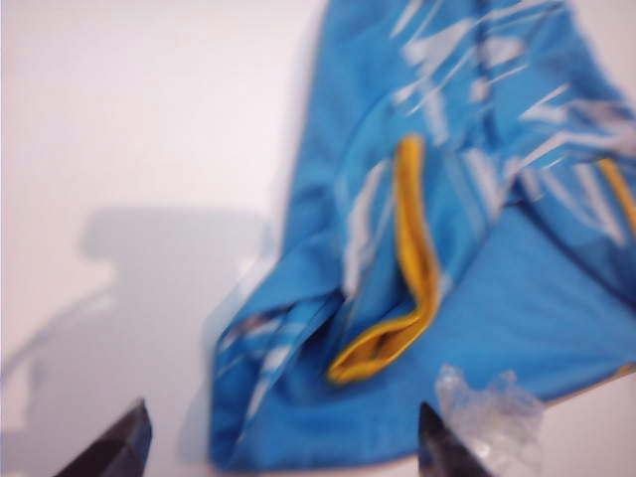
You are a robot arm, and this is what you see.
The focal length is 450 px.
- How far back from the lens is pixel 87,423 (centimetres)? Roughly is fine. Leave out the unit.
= 20
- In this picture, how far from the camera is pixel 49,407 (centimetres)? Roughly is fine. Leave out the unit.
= 19
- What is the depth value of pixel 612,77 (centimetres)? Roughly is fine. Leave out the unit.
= 42
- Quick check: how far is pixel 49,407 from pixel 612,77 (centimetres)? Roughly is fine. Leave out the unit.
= 49
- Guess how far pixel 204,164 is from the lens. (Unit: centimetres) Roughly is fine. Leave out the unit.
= 24
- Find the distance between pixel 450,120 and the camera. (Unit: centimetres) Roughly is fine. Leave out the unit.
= 31
